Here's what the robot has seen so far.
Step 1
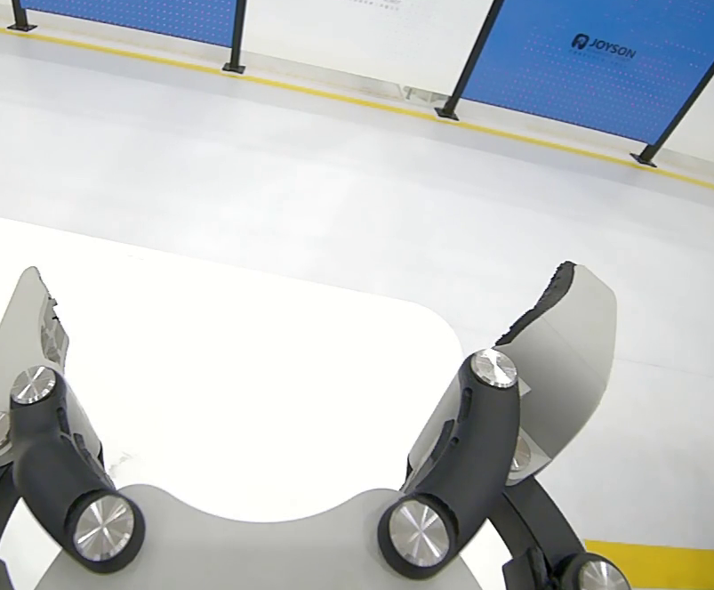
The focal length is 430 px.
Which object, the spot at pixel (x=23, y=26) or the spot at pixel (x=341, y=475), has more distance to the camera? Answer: the spot at pixel (x=23, y=26)
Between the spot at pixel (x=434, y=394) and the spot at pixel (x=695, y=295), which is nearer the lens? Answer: the spot at pixel (x=434, y=394)
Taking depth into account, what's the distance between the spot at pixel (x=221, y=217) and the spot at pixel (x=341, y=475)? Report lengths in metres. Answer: around 1.36m
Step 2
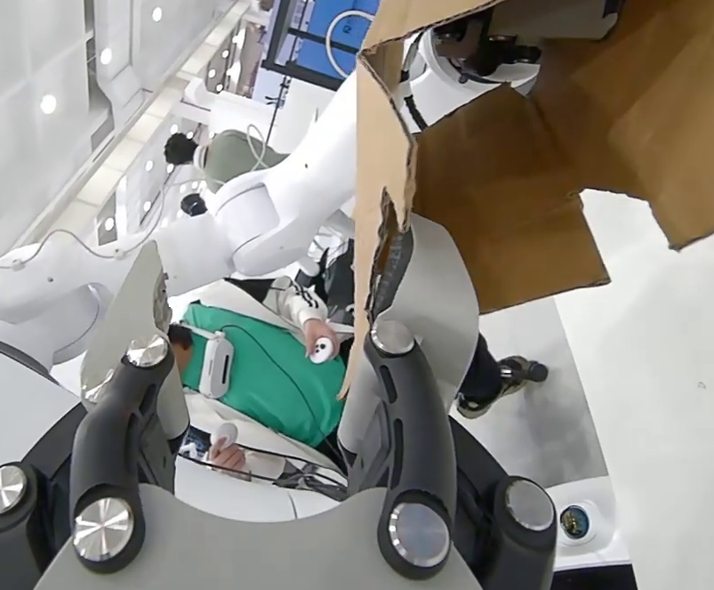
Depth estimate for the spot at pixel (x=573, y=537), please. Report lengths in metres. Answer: around 0.75m
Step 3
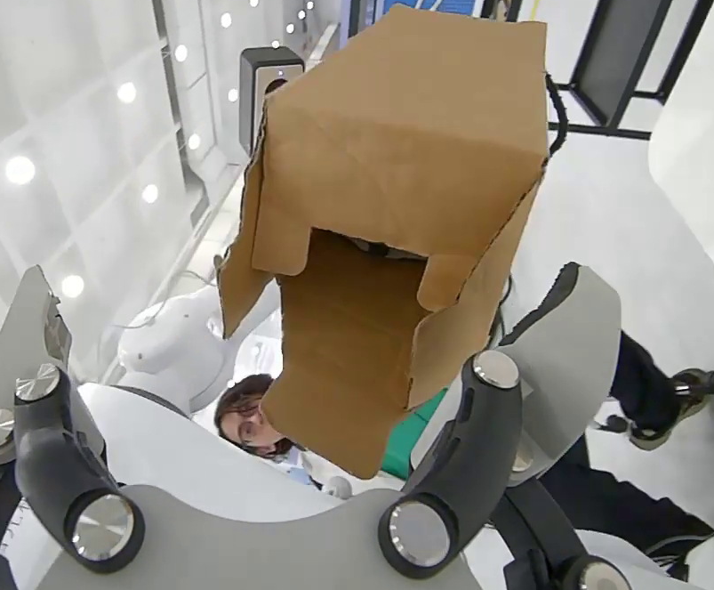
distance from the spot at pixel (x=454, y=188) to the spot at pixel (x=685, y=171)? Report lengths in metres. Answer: around 0.45m
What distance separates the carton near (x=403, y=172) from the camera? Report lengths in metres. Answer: around 0.13m
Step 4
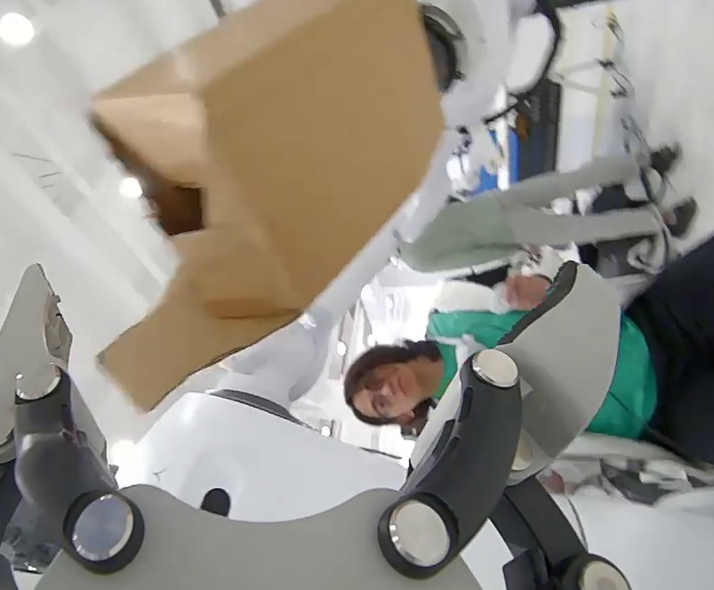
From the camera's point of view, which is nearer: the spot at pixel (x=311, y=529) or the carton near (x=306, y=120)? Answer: the spot at pixel (x=311, y=529)
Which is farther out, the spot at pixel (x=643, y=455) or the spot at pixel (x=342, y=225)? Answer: the spot at pixel (x=643, y=455)
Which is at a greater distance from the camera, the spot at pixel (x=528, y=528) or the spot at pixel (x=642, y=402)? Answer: the spot at pixel (x=642, y=402)
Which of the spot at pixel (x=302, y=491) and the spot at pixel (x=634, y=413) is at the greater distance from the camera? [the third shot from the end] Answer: the spot at pixel (x=302, y=491)
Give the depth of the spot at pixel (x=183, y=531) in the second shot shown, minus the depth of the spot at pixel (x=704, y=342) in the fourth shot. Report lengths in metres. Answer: -0.97m
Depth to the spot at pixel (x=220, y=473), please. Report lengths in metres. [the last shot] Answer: around 0.36m
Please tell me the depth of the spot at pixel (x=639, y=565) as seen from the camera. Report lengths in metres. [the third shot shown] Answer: around 0.42m
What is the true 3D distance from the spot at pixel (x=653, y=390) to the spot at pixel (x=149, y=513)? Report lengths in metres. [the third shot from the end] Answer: around 0.37m
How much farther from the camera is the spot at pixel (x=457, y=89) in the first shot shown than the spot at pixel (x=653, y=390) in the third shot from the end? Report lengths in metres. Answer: 2.32m
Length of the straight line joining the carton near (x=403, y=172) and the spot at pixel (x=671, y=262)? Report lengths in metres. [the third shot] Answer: around 1.76m
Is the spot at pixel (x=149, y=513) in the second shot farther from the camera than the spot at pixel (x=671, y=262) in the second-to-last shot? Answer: no
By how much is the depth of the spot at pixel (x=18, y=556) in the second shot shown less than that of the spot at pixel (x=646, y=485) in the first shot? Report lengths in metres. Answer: 1.29m
